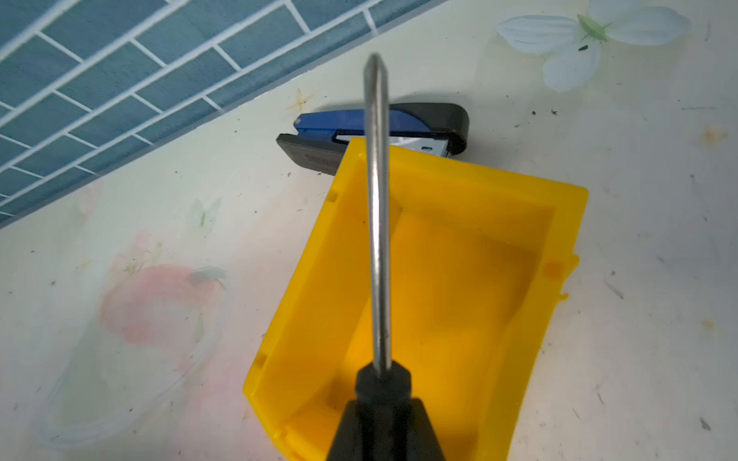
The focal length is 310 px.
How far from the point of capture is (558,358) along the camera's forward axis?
0.178 metres

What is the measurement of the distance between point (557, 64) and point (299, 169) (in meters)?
0.228

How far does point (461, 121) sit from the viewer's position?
0.221 m

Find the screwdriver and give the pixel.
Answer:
(379, 236)

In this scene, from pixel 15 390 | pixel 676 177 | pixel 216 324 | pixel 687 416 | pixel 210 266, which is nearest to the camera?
pixel 687 416

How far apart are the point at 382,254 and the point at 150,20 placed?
37.6cm

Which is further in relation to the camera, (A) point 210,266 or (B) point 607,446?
(A) point 210,266

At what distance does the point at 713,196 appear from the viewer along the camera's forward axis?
0.170 meters

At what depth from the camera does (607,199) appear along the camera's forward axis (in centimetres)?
19.1

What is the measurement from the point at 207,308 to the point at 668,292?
34.5cm

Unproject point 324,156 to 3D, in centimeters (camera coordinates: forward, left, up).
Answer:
(25.9, 3.6, 5.6)

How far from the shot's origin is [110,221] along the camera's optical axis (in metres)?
0.407

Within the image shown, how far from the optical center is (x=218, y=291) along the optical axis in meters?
0.299

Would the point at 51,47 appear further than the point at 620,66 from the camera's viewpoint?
Yes

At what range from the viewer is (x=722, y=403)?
146 mm

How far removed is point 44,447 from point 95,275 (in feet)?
0.557

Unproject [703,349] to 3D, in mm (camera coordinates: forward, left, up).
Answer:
(154, -173, -57)

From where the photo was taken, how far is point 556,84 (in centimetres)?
22.5
